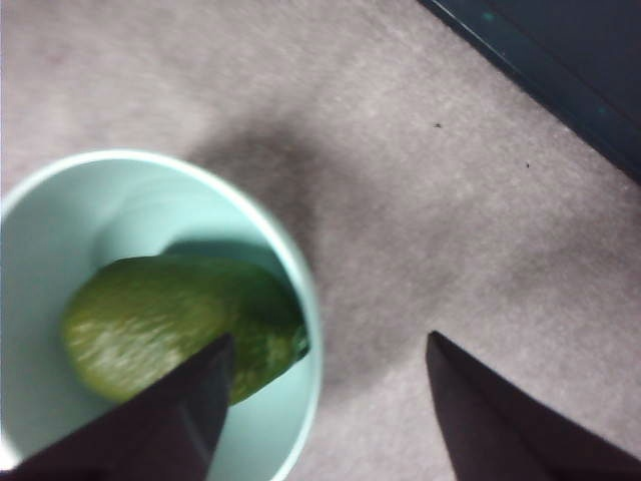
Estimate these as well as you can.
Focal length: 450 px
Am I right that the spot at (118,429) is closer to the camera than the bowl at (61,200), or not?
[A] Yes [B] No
[A]
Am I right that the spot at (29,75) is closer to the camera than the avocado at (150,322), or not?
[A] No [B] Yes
[A]
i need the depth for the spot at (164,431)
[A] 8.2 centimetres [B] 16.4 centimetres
[A]
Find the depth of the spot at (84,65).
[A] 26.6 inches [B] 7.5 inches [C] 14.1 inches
[B]
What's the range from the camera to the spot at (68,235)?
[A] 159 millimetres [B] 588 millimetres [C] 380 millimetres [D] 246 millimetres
[A]
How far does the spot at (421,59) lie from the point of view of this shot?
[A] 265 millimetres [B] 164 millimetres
[B]
